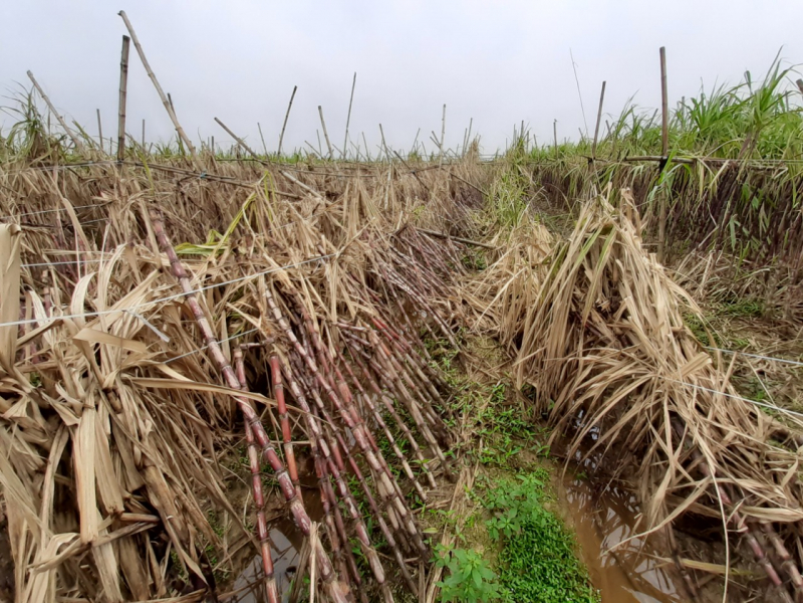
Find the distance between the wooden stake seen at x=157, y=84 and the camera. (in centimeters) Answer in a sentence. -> The range from the camera to the wooden stake seen at x=157, y=84 is 363.5 centimeters.
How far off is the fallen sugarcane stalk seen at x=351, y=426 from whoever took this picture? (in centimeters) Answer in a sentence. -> The fallen sugarcane stalk seen at x=351, y=426 sits 214.8 centimeters from the camera.
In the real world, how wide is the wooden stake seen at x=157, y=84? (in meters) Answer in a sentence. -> The breadth of the wooden stake seen at x=157, y=84 is about 0.044 meters.
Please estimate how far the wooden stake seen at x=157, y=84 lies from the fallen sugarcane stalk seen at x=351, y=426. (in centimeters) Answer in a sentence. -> Going straight from the wooden stake seen at x=157, y=84 to the fallen sugarcane stalk seen at x=351, y=426 covers 334.9 centimeters.
